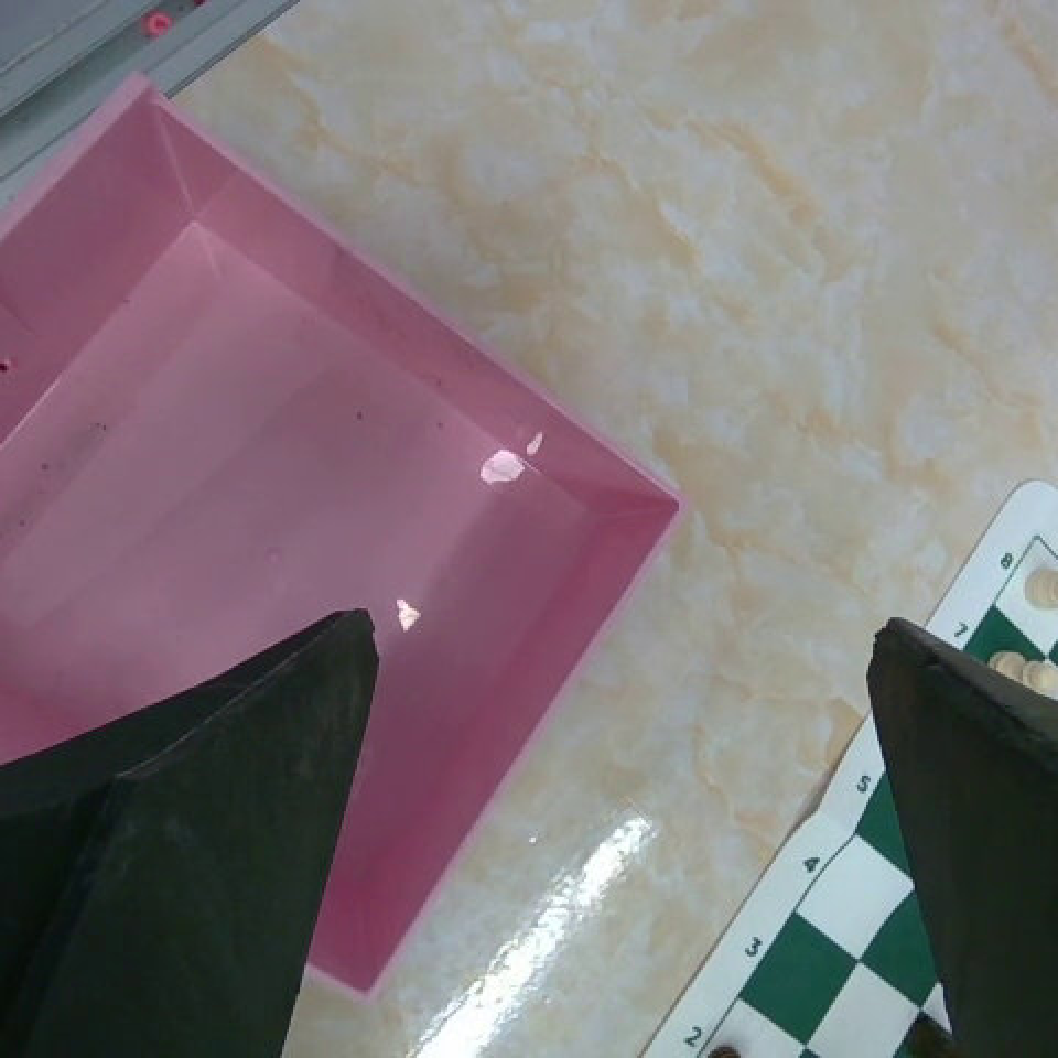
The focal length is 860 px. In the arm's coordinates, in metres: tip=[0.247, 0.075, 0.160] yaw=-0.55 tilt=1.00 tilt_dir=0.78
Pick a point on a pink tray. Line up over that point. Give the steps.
Pink tray: at (190, 435)
Going straight down, the gripper lands at: (466, 621)
Offset right in the image ~ -0.086 m
Offset up in the image ~ 0.056 m
Image right, in the arm's axes = (cos(yaw), sin(yaw)) = (cos(-0.55), sin(-0.55)) = (0.853, -0.523)
Image up, in the arm's axes = (-sin(yaw), cos(yaw)) = (0.523, 0.853)
Move = offset right * image right + offset up * image up = -0.086 * (0.853, -0.523) + 0.056 * (0.523, 0.853) = (-0.044, 0.093) m
New position = tip + move = (0.247, 0.075) + (-0.044, 0.093) = (0.203, 0.168) m
Distance to move = sqrt((-0.044)**2 + 0.093**2) = 0.103 m
Lined up before moving (within 0.02 m)? 0.103 >= 0.02, so no
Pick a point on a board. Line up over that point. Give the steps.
Board: at (816, 970)
Going straight down, the gripper lands at: (466, 621)
Offset right in the image ~ 0.135 m
Offset up in the image ~ -0.133 m
Image right, in the arm's axes = (cos(yaw), sin(yaw)) = (cos(-0.55), sin(-0.55)) = (0.853, -0.523)
Image up, in the arm's axes = (-sin(yaw), cos(yaw)) = (0.523, 0.853)
Move = offset right * image right + offset up * image up = 0.135 * (0.853, -0.523) + (-0.133) * (0.523, 0.853) = (0.046, -0.184) m
New position = tip + move = (0.247, 0.075) + (0.046, -0.184) = (0.293, -0.109) m
Distance to move = sqrt(0.046**2 + (-0.184)**2) = 0.190 m
Lined up before moving (within 0.02 m)? 0.190 >= 0.02, so no
